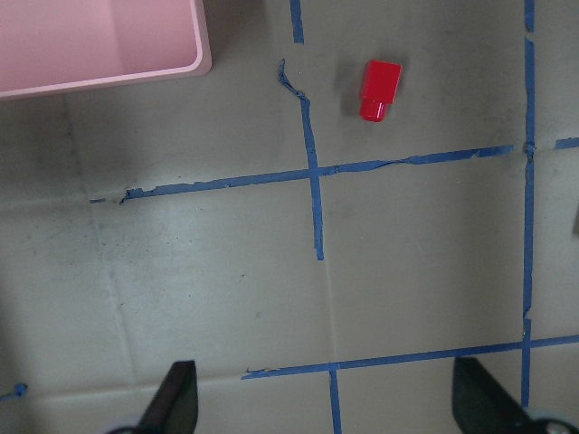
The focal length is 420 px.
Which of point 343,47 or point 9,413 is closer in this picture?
point 343,47

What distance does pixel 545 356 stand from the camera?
20.37 inches

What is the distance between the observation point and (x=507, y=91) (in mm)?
446

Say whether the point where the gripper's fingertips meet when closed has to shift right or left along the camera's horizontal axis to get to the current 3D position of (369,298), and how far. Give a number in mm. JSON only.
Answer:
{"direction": "right", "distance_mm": 81}

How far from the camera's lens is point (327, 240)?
48.1 centimetres

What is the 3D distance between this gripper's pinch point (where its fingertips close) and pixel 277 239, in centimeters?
32.3

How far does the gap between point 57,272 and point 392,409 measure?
1.442 feet

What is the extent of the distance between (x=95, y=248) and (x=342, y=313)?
0.973ft

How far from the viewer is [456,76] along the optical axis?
44.2 centimetres

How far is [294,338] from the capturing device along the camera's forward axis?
1.669 feet

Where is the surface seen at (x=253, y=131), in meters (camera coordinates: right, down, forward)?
(-0.041, -0.092, 0.453)

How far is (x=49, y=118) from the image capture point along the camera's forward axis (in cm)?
44.8

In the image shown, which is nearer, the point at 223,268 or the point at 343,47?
the point at 343,47

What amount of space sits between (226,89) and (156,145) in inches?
3.79

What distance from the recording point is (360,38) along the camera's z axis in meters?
0.432

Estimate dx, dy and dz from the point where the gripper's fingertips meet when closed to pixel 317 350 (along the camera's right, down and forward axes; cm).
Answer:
(1.9, 10.5, 35.2)

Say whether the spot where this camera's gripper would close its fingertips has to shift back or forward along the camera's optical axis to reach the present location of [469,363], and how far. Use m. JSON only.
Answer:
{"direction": "back", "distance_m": 0.022}

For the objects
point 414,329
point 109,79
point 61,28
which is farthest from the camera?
point 414,329

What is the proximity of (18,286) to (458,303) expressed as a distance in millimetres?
519

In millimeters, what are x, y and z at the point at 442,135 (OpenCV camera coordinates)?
(164, -89, 455)

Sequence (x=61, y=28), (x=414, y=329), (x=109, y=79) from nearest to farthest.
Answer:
(x=109, y=79) < (x=61, y=28) < (x=414, y=329)

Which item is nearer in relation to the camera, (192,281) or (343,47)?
(343,47)

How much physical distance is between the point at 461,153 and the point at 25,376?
1.916 ft

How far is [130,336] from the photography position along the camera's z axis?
50.7cm

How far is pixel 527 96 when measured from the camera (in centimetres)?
44.7

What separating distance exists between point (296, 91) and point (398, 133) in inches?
4.67

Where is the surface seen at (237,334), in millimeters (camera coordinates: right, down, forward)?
(-65, 142, 507)
